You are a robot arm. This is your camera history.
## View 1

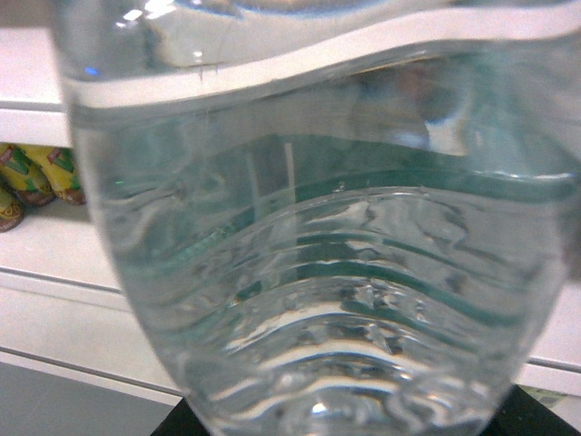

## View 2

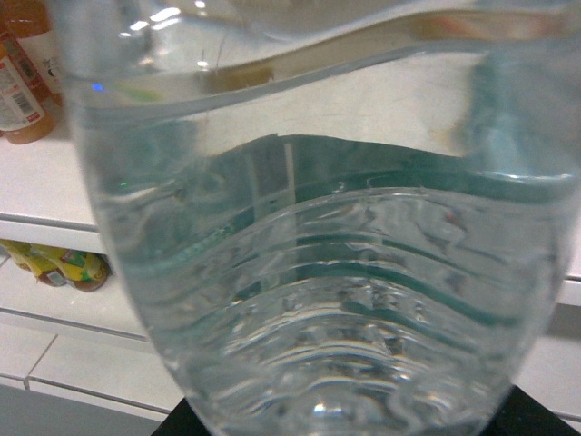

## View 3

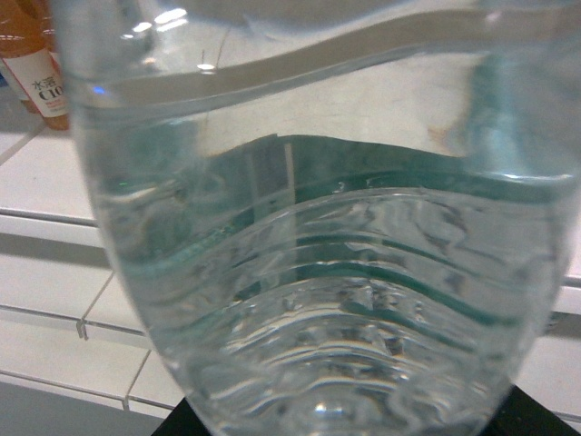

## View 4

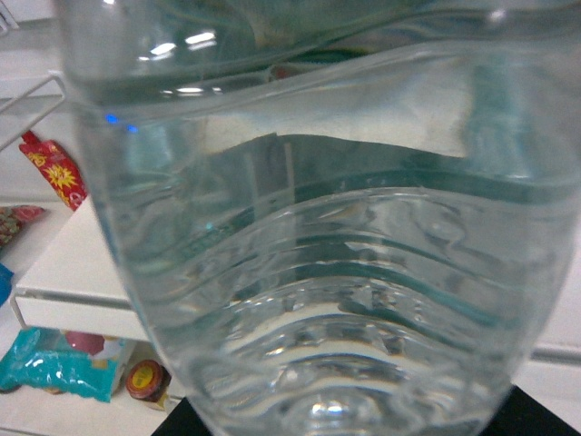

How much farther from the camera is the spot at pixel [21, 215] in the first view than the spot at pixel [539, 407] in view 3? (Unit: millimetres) 546 mm.
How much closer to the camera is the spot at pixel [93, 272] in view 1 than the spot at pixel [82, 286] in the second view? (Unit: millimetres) 116 mm.
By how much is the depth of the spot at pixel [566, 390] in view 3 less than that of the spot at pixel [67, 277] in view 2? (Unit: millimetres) 123 mm.
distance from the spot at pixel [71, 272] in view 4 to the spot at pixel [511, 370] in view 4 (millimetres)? 317 mm.
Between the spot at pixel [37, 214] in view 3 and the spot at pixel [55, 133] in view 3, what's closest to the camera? The spot at pixel [37, 214] in view 3.
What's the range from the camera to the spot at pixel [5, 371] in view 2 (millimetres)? 723 mm.
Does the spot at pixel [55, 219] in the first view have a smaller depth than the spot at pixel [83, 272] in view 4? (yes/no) No.
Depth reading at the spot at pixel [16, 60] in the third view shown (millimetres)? 445 mm.
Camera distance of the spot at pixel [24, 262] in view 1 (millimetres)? 558 mm.
